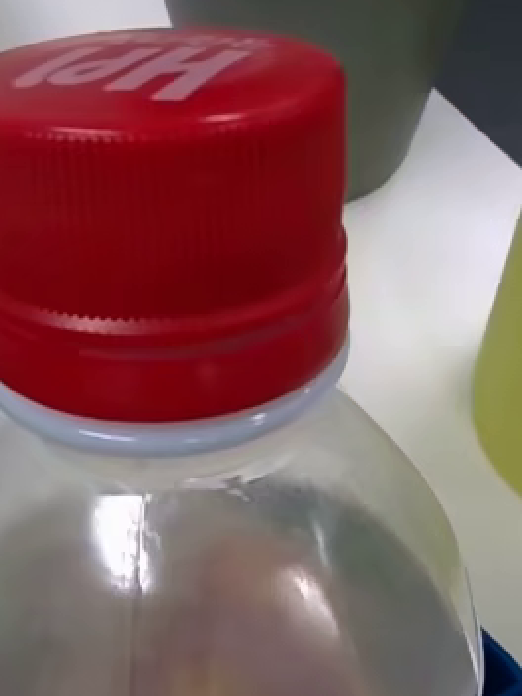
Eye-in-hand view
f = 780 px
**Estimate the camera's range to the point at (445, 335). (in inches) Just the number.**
20.8

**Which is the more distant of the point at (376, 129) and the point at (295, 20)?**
point at (376, 129)

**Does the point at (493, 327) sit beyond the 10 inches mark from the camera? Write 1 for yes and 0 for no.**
1

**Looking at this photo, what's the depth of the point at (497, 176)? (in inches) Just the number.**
22.9

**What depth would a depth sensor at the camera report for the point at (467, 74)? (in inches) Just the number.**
62.4

